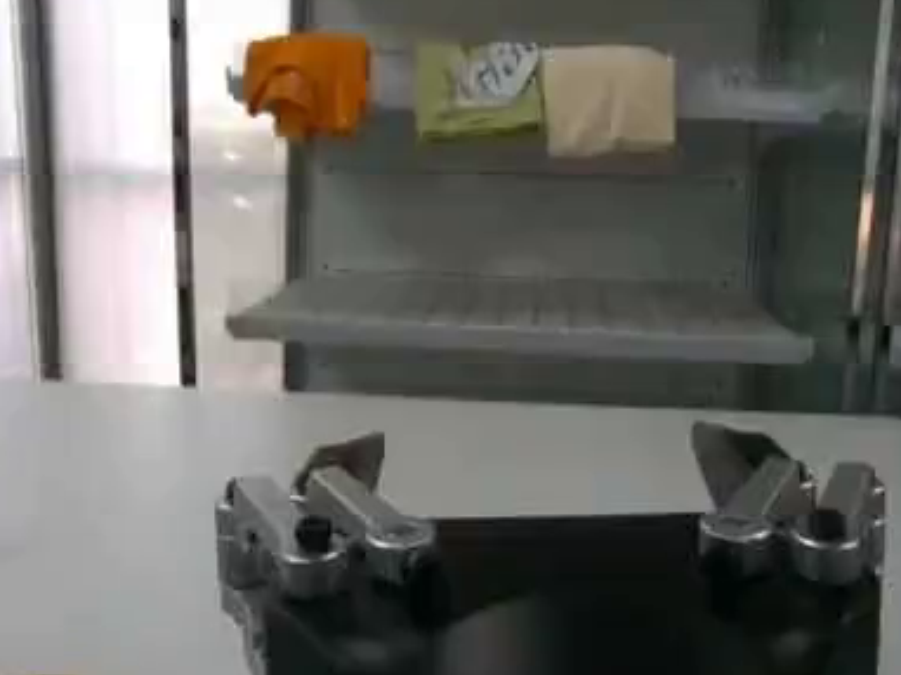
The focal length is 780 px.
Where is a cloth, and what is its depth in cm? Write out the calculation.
Location: (607, 83)
Edges: (546, 102), (673, 102)
Size in the image = 673 - 546 = 127 px
Physical size: about 18.6 cm
Depth = focal length * physical size / size in the image = 780 * 18.6 / 127 = 114.2 cm
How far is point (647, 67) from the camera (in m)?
1.142
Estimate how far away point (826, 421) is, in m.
0.651
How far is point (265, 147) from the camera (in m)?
1.763
